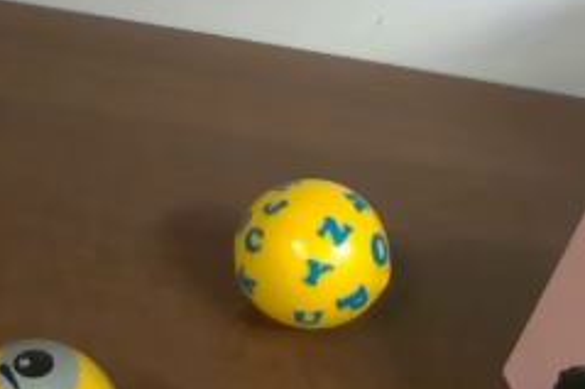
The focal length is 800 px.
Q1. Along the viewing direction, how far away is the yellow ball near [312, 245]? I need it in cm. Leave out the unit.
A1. 31.9

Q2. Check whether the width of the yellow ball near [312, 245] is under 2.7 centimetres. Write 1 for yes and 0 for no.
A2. 0

